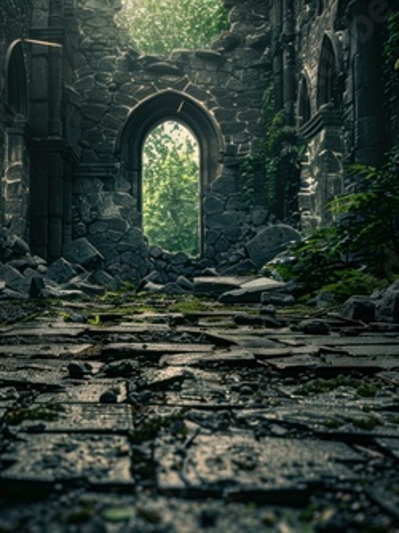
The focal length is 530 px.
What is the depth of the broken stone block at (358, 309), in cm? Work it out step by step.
Endpoints: (339, 309), (376, 309)
True size: about 27.6 cm
Size in the image = 376 - 339 = 37 px
Depth = focal length * true size / size in the image = 530 * 27.6 / 37 = 395.4 cm
